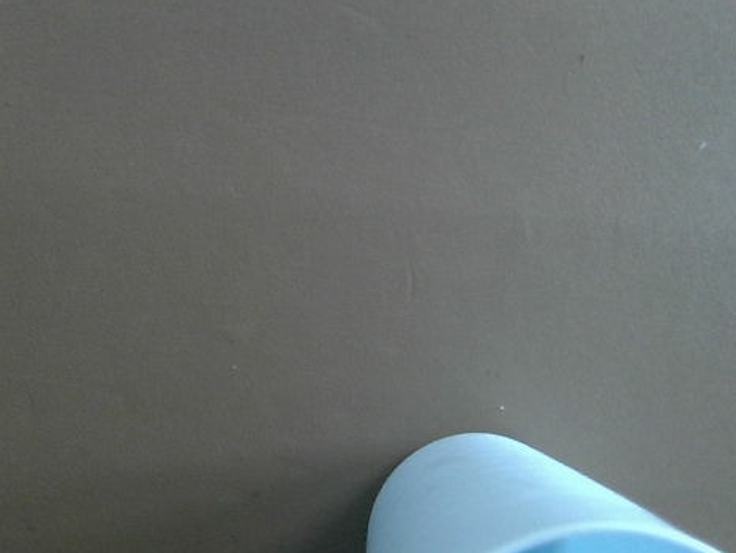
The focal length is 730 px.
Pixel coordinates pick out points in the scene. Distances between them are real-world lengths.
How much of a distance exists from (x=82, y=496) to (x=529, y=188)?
0.148 m

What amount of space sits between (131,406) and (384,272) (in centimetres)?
7.8

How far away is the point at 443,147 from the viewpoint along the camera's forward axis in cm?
20.2

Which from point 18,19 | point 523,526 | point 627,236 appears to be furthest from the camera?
point 627,236

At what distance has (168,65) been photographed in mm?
192

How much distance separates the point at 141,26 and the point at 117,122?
2.6 centimetres

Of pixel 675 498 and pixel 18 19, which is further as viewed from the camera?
pixel 675 498

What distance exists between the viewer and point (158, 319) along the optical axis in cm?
19.6

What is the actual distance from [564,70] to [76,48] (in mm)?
132

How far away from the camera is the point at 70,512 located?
7.73 inches

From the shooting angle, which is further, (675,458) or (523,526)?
(675,458)

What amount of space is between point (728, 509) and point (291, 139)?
162 millimetres

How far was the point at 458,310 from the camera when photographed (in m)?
0.206

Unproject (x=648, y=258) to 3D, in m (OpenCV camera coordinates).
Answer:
(0.078, -0.005, 0.211)

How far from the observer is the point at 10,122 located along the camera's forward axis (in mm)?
188

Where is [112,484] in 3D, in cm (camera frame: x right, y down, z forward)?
(-6.9, 5.7, 19.7)

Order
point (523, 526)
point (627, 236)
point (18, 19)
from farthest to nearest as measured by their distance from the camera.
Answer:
point (627, 236) > point (18, 19) > point (523, 526)

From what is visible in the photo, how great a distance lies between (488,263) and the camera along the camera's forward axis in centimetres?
20.6

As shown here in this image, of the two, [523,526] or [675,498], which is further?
[675,498]

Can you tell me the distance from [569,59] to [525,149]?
0.091 feet

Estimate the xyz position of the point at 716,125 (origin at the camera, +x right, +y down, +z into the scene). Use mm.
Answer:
(97, -42, 211)

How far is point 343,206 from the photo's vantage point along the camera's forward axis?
20.0 centimetres

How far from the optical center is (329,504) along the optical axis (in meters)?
0.205
